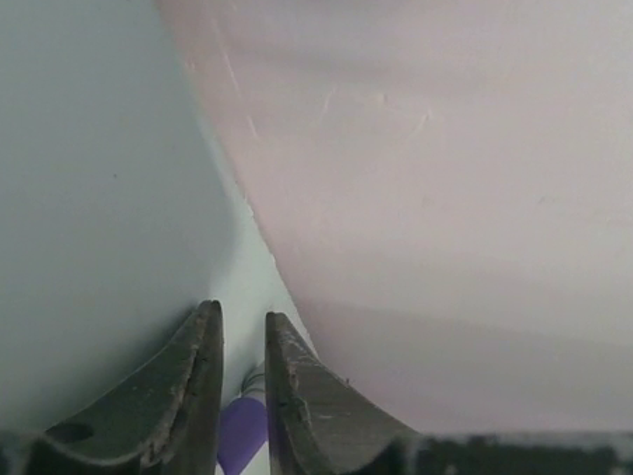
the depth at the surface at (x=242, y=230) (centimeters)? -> Around 16.1 cm.
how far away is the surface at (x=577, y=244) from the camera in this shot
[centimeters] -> The camera is 16.4 cm from the surface at (x=577, y=244).
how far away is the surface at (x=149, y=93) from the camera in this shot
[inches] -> About 3.8 in.
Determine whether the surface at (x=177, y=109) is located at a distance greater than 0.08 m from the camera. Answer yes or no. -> Yes.
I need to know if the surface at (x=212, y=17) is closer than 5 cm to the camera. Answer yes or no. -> No.
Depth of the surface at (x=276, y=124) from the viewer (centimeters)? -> 14.7 cm from the camera.
